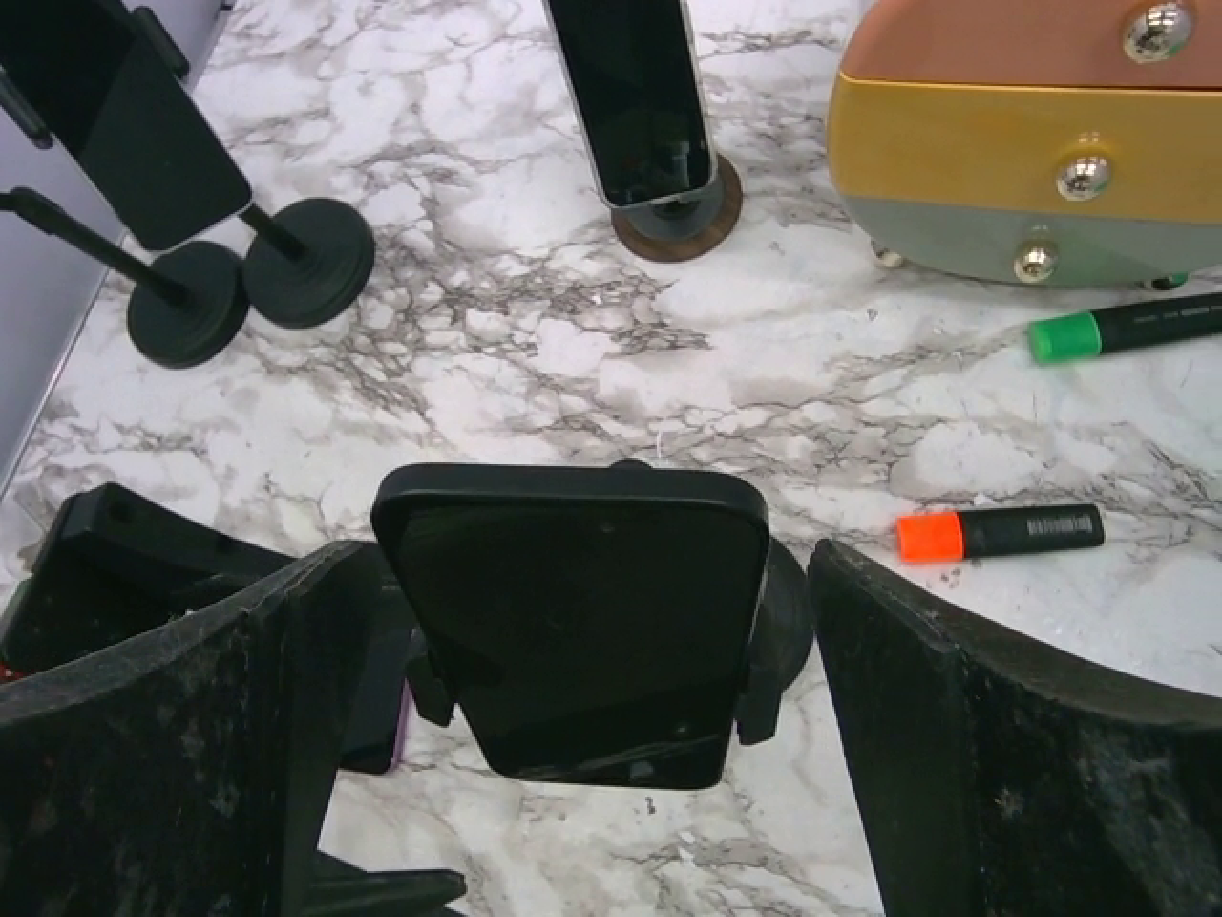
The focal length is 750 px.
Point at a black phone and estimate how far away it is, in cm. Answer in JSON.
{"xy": [583, 600], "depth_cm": 14.3}
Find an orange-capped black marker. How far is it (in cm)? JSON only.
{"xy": [1033, 530], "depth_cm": 40.6}
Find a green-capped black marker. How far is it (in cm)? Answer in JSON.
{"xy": [1083, 335], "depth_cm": 42.5}
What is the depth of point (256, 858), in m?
0.101
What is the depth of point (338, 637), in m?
0.130
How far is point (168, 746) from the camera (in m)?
0.082
